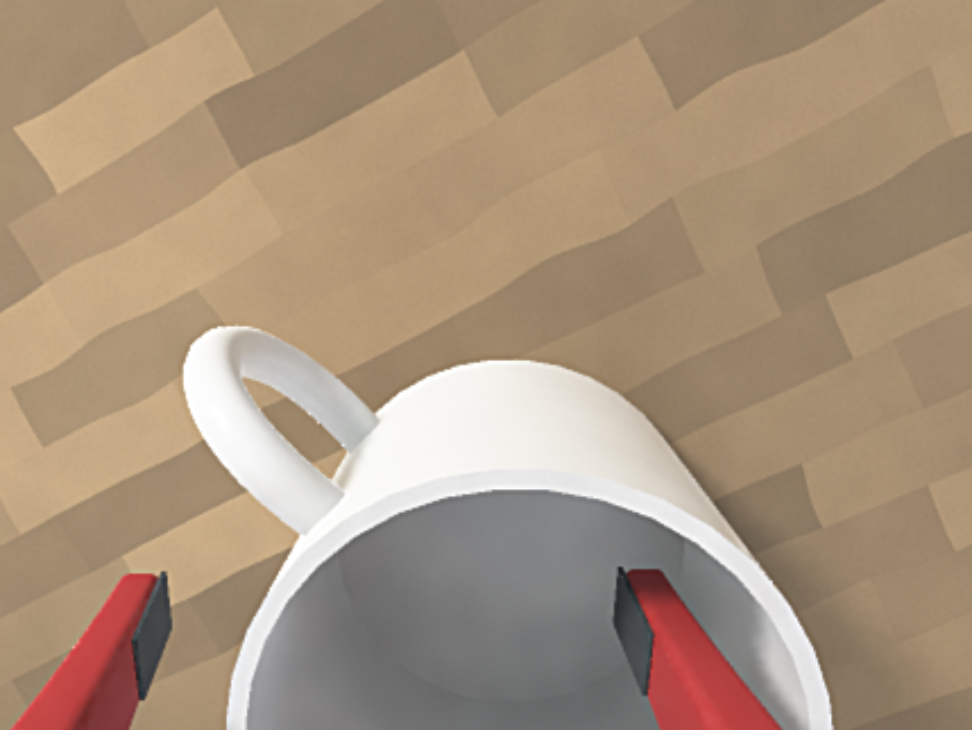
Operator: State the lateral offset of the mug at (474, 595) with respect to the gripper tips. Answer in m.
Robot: right by 0.021 m
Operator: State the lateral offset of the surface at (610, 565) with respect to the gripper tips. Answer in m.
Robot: right by 0.053 m
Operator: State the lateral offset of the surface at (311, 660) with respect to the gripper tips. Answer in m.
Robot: left by 0.016 m
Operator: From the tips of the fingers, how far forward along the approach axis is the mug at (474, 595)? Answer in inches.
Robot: 2.3 in
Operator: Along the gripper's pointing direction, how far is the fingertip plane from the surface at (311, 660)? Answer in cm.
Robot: 2.0 cm
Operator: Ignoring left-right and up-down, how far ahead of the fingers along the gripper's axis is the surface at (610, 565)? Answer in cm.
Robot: 5.5 cm
